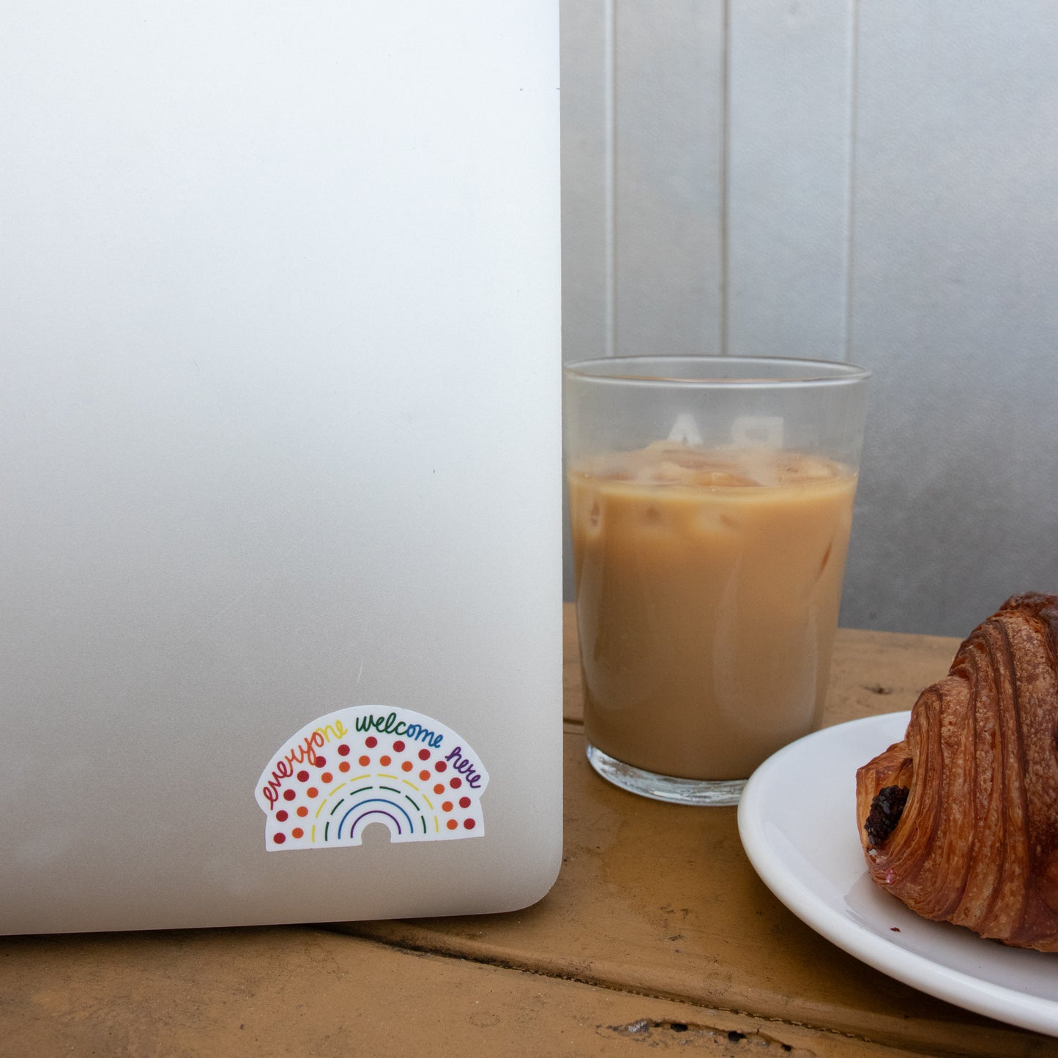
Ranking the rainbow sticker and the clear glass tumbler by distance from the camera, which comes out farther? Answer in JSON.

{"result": "clear glass tumbler"}

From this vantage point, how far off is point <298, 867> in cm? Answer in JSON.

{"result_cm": 33.3}

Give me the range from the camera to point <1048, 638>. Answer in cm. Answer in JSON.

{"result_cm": 33.6}

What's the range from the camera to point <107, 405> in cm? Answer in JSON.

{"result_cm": 31.3}

